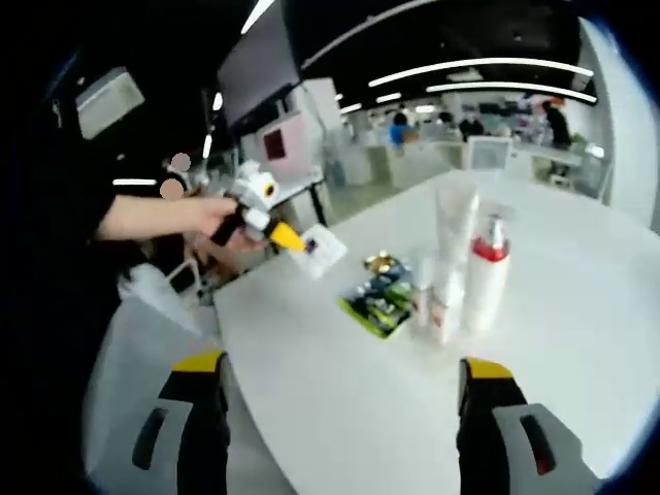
estimated width of the small white packet at <326, 250> = 2.7 inches
the small white packet at <326, 250> depth (from camera) = 12.0 inches
